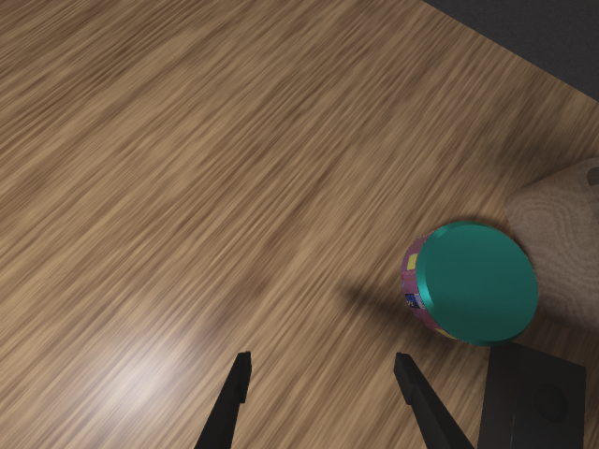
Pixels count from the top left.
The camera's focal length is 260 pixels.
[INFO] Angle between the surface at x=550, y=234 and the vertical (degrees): 0°
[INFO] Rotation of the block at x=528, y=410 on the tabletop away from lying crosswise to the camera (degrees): 71°
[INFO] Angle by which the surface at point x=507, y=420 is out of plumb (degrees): 1°
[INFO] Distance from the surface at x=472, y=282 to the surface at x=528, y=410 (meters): 0.08 metres
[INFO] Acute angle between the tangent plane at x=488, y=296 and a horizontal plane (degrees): 0°
